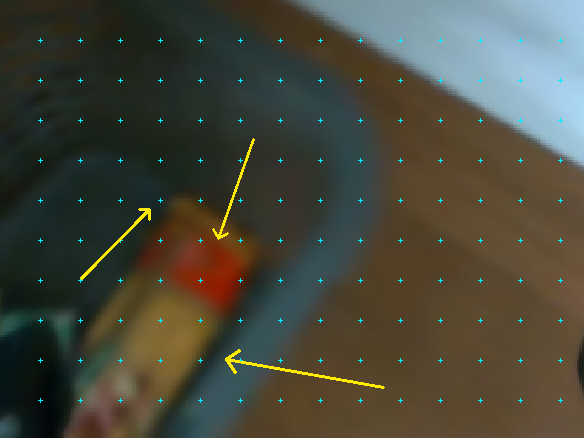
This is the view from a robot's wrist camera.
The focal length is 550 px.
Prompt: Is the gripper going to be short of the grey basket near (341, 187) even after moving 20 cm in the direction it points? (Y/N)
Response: N

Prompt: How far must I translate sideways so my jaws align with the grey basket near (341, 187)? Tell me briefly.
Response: Around 0.7 cm right.

